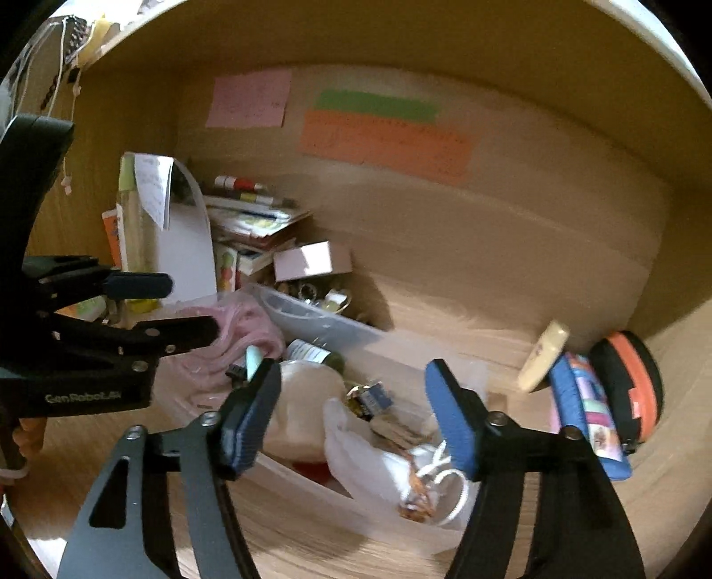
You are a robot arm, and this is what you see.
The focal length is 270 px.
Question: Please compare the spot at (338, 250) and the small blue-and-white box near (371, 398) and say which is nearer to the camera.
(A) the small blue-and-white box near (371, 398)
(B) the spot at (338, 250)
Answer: (A) the small blue-and-white box near (371, 398)

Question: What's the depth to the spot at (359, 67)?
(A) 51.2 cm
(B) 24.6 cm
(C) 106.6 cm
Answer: (B) 24.6 cm

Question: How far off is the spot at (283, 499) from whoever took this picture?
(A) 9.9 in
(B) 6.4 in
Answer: (B) 6.4 in

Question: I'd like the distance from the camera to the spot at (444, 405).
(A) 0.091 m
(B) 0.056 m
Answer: (A) 0.091 m

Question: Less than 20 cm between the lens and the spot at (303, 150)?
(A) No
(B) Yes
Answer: (A) No

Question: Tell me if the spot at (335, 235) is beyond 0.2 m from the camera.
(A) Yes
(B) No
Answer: (A) Yes

